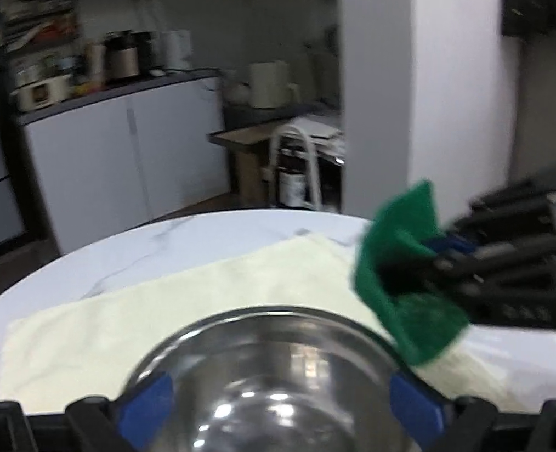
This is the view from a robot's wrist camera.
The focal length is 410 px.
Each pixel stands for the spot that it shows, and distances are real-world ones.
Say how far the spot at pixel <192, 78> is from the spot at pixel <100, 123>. about 48.6 centimeters
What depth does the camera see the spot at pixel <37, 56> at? about 162.0 centimeters
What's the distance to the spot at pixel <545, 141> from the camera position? about 143.8 centimeters
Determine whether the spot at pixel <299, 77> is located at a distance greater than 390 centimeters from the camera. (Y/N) N
